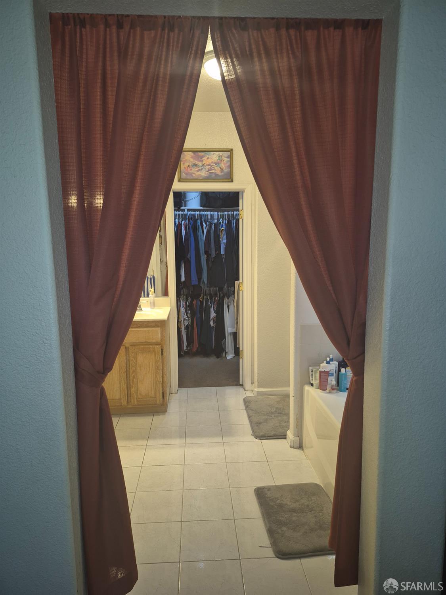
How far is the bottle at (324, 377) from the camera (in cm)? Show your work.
Endpoints: (324, 363), (323, 391)
Real size ≈ 19.9 cm
Apparent size = √((324 − 323)² + (391 − 363)²) = 28 px
Focal length ≈ 390 px
Depth = focal length × real size ÷ apparent size = 390 × 19.9 ÷ 28 = 277.2 cm
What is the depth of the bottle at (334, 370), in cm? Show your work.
Endpoints: (333, 356), (334, 387)
Real size ≈ 22.8 cm
Apparent size = √((334 − 333)² + (387 − 356)²) = 31 px
Depth = focal length × real size ÷ apparent size = 390 × 22.8 ÷ 31 = 286.8 cm
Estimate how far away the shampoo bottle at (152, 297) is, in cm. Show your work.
Endpoints: (151, 287), (152, 308)
Real size ≈ 21.4 cm
Apparent size = √((152 − 151)² + (308 − 287)²) = 21 px
Depth = focal length × real size ÷ apparent size = 390 × 21.4 ÷ 21 = 397.4 cm
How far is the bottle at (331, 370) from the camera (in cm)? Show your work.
Endpoints: (329, 355), (334, 389)
Real size ≈ 24.6 cm
Apparent size = √((334 − 329)² + (389 − 355)²) = 34 px
Depth = focal length × real size ÷ apparent size = 390 × 24.6 ÷ 34 = 282.2 cm
